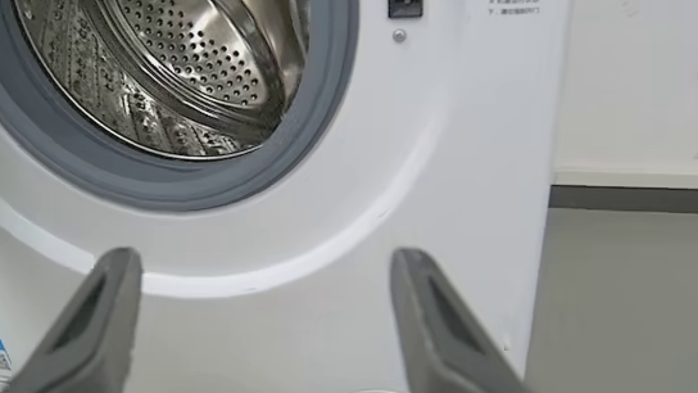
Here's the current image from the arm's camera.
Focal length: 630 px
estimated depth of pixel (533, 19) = 0.402 metres
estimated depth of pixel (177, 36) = 0.839 metres
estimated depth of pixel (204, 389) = 0.621 metres
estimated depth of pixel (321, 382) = 0.586 metres
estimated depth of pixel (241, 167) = 0.505 metres
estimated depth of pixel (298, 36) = 0.809 metres
